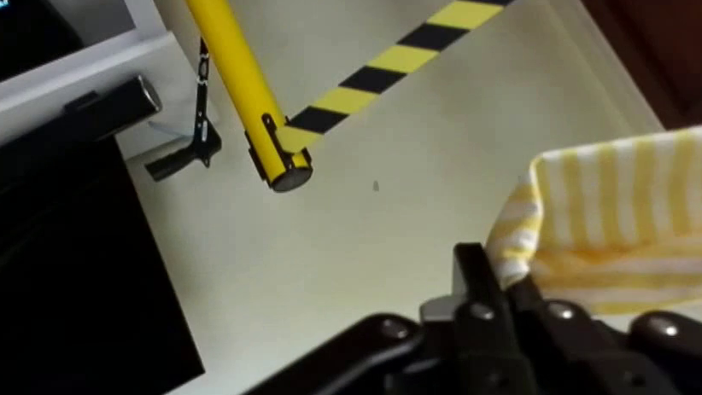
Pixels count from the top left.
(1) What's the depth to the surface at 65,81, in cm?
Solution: about 125.2 centimetres
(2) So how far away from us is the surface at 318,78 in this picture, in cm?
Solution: about 173.0 centimetres
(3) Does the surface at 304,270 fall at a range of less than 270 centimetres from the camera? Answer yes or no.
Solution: yes
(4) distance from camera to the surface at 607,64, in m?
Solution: about 1.725 metres
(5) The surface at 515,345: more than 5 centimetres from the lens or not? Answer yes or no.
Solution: yes
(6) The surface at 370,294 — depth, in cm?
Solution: about 152.3 centimetres
